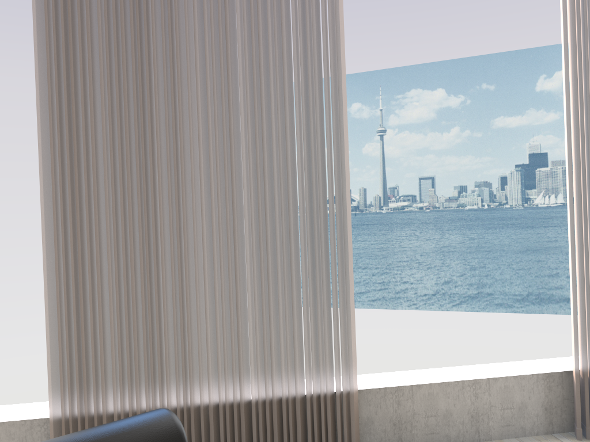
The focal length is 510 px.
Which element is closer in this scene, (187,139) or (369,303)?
(187,139)

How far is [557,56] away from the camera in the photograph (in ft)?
90.7

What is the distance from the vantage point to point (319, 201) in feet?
6.35

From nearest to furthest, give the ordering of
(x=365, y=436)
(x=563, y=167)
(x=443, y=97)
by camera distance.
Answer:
(x=365, y=436), (x=563, y=167), (x=443, y=97)

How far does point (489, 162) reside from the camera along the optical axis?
29037mm

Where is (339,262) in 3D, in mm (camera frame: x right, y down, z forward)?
(168, 159, 1942)

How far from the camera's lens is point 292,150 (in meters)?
1.94

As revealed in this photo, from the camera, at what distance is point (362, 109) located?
31.7 metres

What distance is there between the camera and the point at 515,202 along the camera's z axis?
2858cm

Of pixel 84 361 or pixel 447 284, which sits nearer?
pixel 84 361

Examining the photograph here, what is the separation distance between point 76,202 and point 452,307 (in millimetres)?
30294

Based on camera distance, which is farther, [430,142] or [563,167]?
[430,142]

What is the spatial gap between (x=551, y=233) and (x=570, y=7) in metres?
28.9

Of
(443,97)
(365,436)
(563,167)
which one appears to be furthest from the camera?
(443,97)

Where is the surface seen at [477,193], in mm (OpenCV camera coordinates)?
(10459, -1570, 29306)

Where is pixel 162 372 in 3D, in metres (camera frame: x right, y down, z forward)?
(-0.48, 0.55, 1.86)

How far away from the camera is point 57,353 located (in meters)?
1.82

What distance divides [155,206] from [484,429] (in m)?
1.60

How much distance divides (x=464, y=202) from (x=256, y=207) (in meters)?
29.4

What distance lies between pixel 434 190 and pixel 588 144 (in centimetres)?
2899

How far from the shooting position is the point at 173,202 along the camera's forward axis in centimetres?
187

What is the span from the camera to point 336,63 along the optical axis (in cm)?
198

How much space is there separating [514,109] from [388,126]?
707cm
